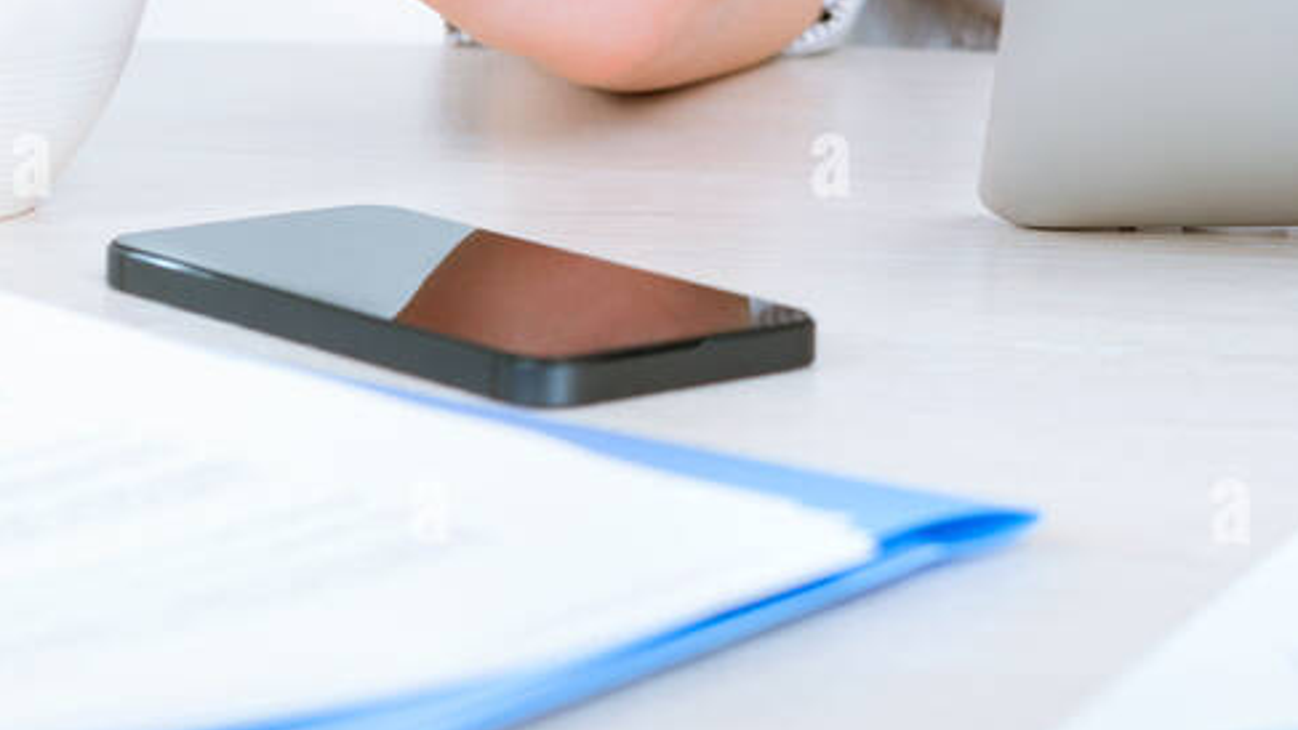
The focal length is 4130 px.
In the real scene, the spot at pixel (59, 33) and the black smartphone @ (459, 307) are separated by 0.108 m, point to point.
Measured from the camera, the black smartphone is 0.590 m away.
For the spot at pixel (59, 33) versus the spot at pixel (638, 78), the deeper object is the spot at pixel (638, 78).
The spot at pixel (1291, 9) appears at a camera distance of 0.634 m.
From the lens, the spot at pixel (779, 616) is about 0.482 m away.
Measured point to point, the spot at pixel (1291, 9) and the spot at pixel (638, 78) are 0.227 m apart.
